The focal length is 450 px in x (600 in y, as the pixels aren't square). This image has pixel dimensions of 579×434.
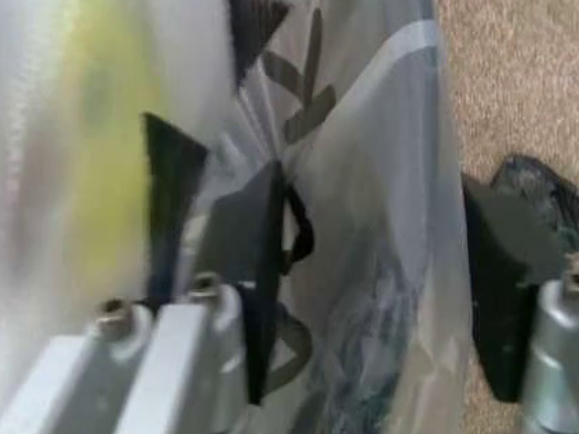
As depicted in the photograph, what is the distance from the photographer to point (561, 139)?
309mm

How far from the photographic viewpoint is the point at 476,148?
32.2cm

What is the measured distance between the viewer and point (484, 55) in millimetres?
333

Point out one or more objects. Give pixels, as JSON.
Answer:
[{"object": "bag", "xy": [342, 256]}]

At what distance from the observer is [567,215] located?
0.30 m

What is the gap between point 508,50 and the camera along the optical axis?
12.98 inches

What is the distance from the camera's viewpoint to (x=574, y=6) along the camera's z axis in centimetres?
32.3

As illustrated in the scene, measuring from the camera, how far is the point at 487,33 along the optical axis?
0.34m

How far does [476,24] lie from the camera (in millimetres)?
339
